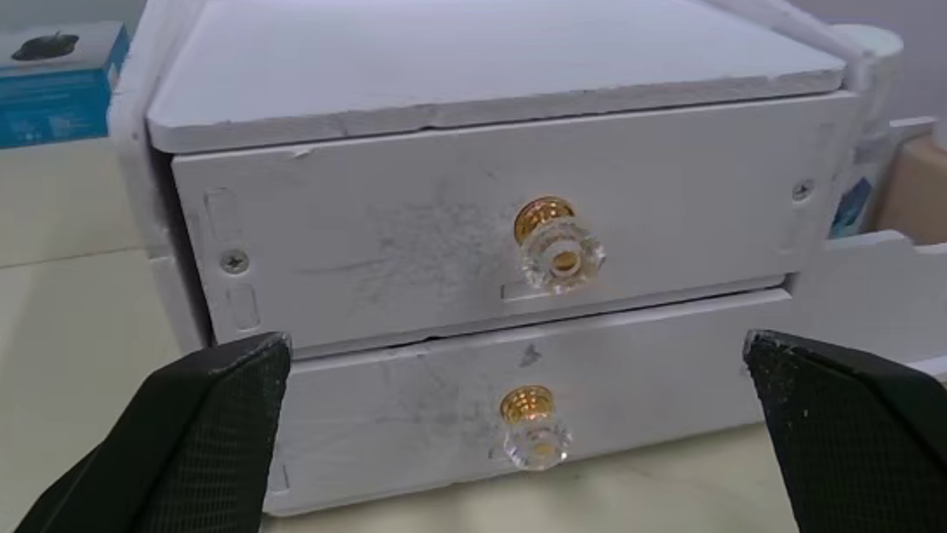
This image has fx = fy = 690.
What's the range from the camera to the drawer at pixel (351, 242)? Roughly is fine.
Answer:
0.15 metres
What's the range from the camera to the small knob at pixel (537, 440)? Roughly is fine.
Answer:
0.20 metres
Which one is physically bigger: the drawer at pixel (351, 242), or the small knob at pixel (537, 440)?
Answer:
the drawer
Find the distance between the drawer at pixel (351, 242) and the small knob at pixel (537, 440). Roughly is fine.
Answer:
0.08 metres
